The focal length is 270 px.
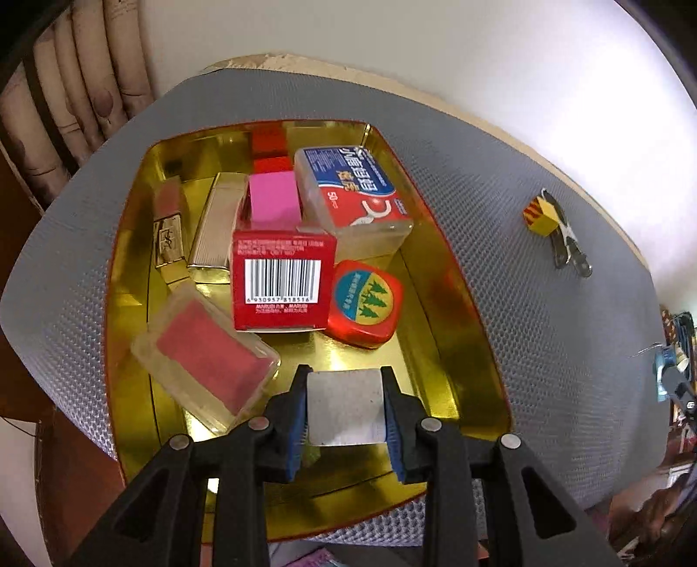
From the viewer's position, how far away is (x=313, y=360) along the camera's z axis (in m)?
0.15

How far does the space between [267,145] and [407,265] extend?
5.70 inches

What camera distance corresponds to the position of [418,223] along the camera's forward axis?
159 mm

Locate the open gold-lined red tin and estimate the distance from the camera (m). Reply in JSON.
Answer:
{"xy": [458, 331], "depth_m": 0.141}

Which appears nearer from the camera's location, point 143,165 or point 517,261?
point 143,165

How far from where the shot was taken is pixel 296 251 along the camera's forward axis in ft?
0.35

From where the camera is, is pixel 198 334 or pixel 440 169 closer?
pixel 198 334

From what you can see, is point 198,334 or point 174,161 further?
point 174,161

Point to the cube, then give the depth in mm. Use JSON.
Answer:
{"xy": [540, 215], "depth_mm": 229}

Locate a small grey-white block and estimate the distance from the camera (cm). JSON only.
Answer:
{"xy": [346, 405], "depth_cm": 10.2}

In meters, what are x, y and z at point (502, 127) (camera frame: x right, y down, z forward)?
(0.312, -0.340, 0.376)

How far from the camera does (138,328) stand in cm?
11.5

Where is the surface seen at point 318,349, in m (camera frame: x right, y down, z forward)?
(-0.016, 0.029, 0.157)

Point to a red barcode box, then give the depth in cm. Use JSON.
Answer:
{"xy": [279, 284], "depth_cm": 11.0}

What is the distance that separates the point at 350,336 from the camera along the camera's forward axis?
148 millimetres

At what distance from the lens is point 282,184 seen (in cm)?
15.9

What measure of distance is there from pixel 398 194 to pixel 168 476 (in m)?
0.19

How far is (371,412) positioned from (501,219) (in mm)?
254

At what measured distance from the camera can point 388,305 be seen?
0.504 feet

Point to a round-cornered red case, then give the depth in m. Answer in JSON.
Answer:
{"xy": [363, 302], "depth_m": 0.151}

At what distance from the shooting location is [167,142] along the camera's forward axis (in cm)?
13.9

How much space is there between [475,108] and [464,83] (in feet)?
0.18
